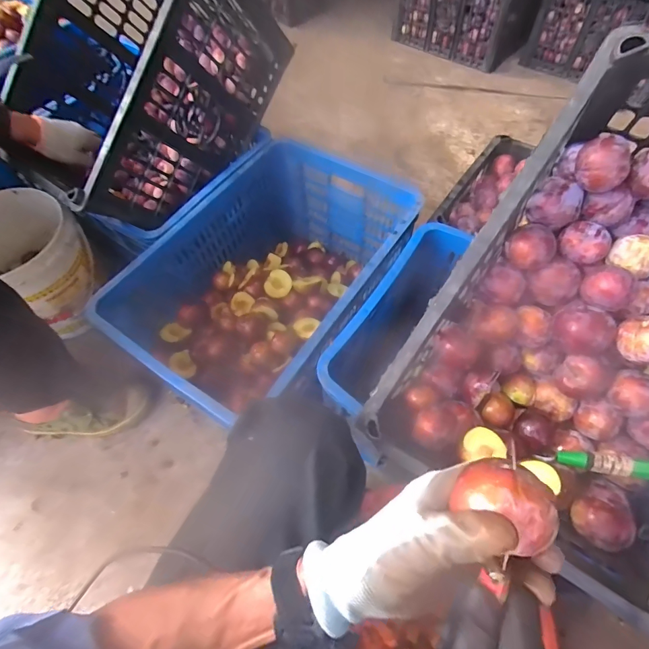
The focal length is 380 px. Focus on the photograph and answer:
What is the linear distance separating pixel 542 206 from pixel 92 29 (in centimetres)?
102.9

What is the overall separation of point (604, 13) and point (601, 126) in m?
1.422

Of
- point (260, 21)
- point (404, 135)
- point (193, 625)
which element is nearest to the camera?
point (193, 625)

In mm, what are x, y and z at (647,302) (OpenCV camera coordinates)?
(402, -27, 474)

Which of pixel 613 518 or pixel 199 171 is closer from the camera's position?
pixel 613 518

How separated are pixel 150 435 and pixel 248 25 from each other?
88.3 centimetres

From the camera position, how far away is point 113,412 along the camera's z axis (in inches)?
32.77

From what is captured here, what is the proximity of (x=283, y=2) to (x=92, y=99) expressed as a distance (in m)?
1.582

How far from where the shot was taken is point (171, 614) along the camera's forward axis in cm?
28.5

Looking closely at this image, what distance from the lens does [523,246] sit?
475mm

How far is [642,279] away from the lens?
0.468 meters

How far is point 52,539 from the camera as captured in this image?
774 mm

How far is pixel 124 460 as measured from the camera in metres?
0.836

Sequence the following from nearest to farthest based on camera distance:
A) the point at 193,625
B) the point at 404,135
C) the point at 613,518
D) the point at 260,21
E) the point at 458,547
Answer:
the point at 458,547 → the point at 193,625 → the point at 613,518 → the point at 260,21 → the point at 404,135

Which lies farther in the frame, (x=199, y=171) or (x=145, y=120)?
(x=199, y=171)

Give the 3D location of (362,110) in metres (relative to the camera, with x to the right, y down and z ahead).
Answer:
(0.147, -0.827, 1.465)

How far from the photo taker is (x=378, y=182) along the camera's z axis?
0.750 metres

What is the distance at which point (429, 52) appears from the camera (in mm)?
1772

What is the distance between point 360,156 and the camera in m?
1.263

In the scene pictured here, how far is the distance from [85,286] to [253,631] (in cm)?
89.8

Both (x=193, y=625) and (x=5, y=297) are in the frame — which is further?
(x=5, y=297)

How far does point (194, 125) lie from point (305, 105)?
81.8 centimetres

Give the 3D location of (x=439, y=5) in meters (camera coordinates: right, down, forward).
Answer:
(0.493, -1.363, 1.622)
